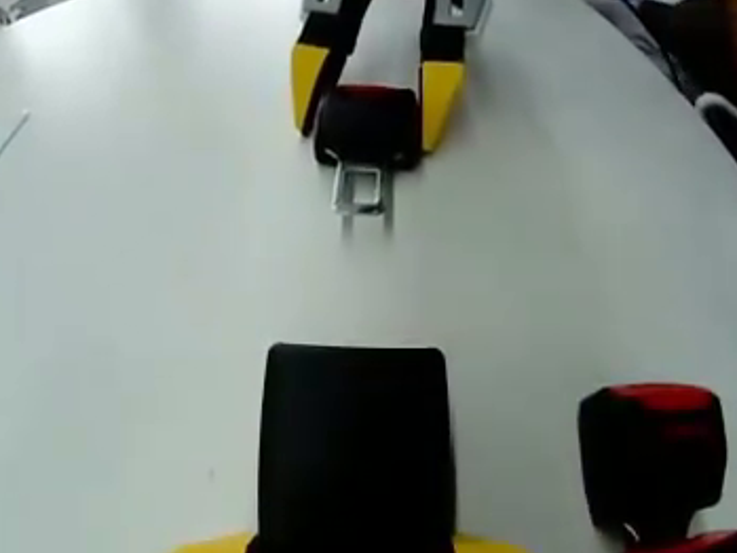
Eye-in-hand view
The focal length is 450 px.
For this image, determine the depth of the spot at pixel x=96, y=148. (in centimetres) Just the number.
22.6
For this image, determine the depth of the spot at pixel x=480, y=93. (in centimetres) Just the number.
26.1
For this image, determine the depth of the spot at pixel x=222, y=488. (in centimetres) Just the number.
12.2
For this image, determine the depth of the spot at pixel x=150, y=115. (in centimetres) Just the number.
24.4
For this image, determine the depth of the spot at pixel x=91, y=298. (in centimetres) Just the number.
16.2
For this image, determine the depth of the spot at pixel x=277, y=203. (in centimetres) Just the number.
19.5
